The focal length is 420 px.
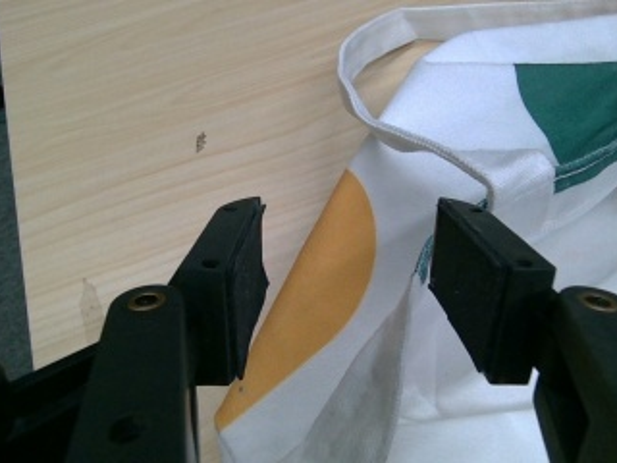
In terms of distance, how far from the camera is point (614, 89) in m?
0.19

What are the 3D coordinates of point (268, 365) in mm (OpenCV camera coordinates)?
(-15, 51, 158)

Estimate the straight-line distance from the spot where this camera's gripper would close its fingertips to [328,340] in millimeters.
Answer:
66

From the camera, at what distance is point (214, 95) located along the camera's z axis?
0.919ft

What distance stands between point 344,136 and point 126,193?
135 millimetres

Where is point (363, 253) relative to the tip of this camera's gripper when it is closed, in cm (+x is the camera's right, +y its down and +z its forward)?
(1.0, 0.7, 6.4)

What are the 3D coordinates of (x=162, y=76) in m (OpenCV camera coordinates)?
(-0.100, -0.107, 0.290)

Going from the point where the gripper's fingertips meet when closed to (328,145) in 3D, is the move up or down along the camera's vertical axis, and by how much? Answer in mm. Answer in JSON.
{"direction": "up", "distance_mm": 55}

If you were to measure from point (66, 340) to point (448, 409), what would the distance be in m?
0.19

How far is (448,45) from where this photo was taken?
21.7 centimetres

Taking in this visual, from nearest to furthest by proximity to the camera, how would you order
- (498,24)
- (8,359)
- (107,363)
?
(107,363) < (498,24) < (8,359)

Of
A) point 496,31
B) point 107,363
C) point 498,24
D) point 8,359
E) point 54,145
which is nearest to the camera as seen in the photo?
point 107,363

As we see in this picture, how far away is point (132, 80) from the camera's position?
29.0 cm

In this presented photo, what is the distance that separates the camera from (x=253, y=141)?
0.26m

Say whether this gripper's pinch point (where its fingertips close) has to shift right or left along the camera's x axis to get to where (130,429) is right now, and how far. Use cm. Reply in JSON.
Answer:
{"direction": "left", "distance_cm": 3.6}

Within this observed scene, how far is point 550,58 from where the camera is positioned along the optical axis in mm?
210

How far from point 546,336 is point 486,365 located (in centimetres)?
1.3

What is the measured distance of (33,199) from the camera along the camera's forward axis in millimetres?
249

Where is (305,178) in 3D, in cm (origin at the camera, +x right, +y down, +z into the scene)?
(-0.1, -3.1, 24.7)

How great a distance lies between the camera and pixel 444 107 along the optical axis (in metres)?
0.19

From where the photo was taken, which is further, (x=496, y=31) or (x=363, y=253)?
(x=496, y=31)

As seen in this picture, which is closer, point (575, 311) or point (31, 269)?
point (575, 311)

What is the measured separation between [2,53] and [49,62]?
38mm

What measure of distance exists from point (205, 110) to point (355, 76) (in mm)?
102

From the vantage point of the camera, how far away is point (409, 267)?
0.17 meters

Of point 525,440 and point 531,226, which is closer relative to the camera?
point 531,226

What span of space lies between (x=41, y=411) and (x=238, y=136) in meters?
0.22
